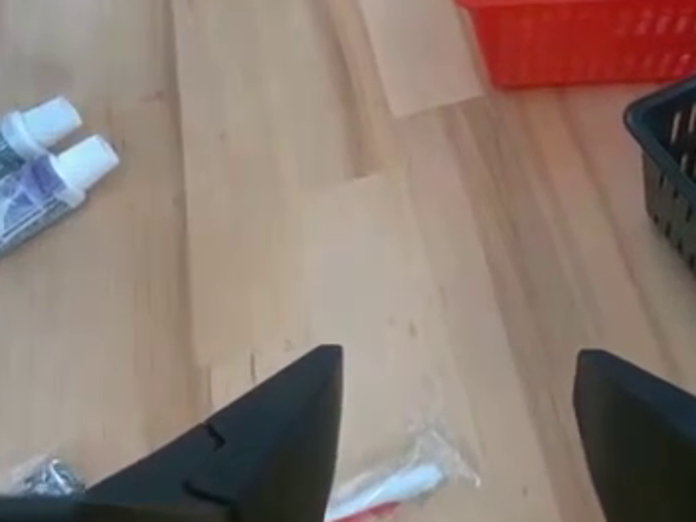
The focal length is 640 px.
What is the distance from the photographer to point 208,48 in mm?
319

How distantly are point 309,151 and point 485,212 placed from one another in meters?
0.08

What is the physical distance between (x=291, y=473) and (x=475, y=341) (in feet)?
0.52

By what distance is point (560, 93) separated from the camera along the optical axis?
0.27 meters

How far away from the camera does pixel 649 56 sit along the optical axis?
24.2 cm

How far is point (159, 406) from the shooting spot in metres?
0.24

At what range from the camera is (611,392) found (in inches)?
3.49

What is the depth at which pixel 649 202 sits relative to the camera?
222 mm

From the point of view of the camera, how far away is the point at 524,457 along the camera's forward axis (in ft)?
0.67

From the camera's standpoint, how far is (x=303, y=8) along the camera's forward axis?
32.0 centimetres

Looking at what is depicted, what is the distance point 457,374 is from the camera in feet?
0.72

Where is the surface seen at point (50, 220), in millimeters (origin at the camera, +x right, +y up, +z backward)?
(-122, 17, -280)

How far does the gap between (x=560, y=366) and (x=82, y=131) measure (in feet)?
0.78

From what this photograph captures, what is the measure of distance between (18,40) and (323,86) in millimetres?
171

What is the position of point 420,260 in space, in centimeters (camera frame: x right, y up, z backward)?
(2.8, 0.0, -24.3)

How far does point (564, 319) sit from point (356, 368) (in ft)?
0.25

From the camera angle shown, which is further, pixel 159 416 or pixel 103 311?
pixel 103 311

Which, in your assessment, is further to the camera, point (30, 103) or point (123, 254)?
point (30, 103)

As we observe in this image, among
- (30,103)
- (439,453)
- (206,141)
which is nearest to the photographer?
(439,453)

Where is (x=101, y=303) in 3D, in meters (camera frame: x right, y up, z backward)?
(-0.095, -0.017, -0.262)

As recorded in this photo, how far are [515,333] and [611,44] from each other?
0.12m

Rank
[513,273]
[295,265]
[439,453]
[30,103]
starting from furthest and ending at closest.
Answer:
[30,103]
[295,265]
[513,273]
[439,453]
